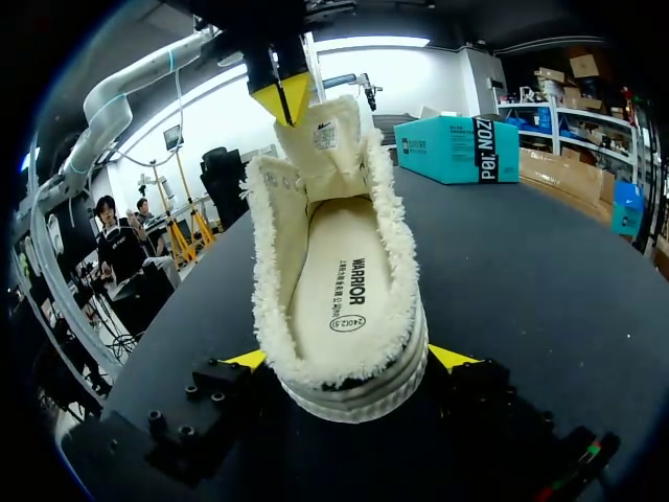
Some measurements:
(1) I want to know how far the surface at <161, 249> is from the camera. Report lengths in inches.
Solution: Roughly 94.5 inches.
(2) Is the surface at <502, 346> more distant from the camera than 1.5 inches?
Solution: Yes
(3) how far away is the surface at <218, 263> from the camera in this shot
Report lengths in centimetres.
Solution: Its depth is about 25.9 centimetres.
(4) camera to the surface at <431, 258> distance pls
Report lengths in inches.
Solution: 7.2 inches from the camera.
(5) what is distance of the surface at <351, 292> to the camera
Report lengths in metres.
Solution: Approximately 0.106 metres.
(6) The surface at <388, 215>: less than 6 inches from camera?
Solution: Yes
